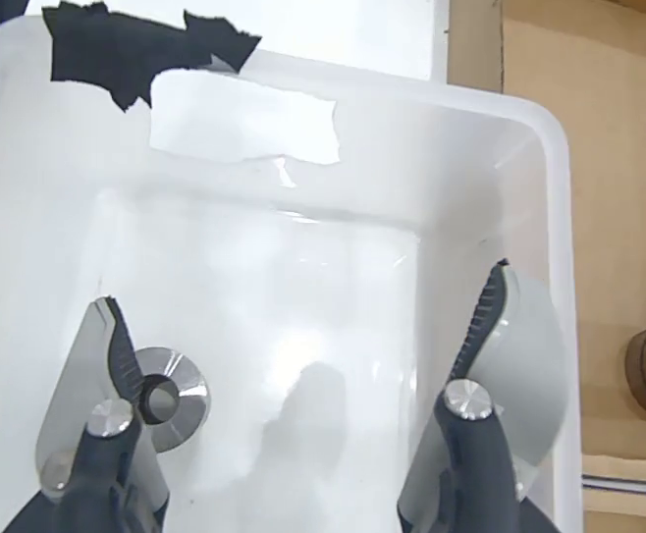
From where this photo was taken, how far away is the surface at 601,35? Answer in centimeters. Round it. It's about 32 centimeters away.
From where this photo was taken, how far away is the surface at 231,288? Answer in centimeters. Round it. It's about 23 centimeters away.
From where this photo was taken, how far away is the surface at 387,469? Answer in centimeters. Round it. It's about 22 centimeters away.
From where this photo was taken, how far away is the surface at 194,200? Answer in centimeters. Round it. It's about 24 centimeters away.
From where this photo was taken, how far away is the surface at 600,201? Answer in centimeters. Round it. It's about 28 centimeters away.
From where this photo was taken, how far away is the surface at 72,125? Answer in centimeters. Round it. It's about 19 centimeters away.
